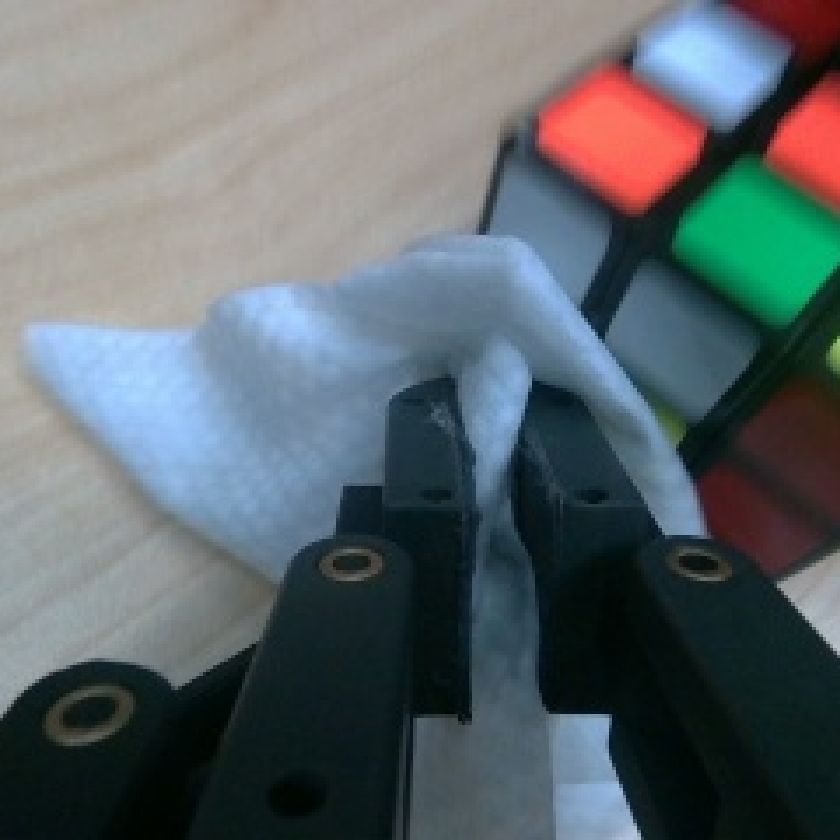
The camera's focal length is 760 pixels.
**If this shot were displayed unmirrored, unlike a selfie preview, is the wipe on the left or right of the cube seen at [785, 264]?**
left

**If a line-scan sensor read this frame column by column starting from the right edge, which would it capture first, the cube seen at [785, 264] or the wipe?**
the cube

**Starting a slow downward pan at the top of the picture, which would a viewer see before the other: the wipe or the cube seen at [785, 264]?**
the cube

